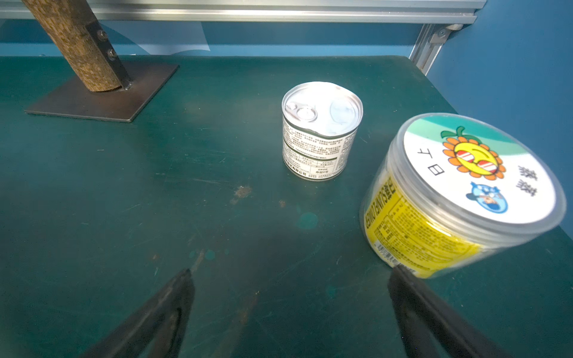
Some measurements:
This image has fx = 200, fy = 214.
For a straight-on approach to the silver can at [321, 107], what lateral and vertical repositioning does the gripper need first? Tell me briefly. About 28 millimeters to the right and 50 millimeters up.
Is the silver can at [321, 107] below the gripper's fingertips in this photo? Nope.
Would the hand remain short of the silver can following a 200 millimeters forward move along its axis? Nope.
